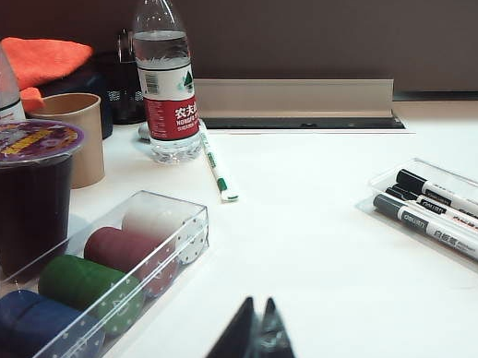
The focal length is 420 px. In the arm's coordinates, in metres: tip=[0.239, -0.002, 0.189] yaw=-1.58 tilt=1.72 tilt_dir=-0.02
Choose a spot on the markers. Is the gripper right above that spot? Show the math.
Markers: at (454, 218)
Spot straight below the gripper: below the image
Offset right in the image ≈ 0.151 m
Offset up in the image ≈ 0.273 m
Image right, in the arm's axes = (cos(yaw), sin(yaw)) = (cos(-1.58), sin(-1.58)) = (-0.009, -1.000)
Image up, in the arm's axes = (-sin(yaw), cos(yaw)) = (1.000, -0.009)
Move = offset right * image right + offset up * image up = 0.151 * (-0.009, -1.000) + 0.273 * (1.000, -0.009) = (0.272, -0.153) m
Target = tip + move = (0.239, -0.002) + (0.272, -0.153) = (0.511, -0.155) m
Length of the move = sqrt(0.272^2 + (-0.153)^2) = 0.312 m
Lined up (within 0.02 m)? 0.312 >= 0.02, so no
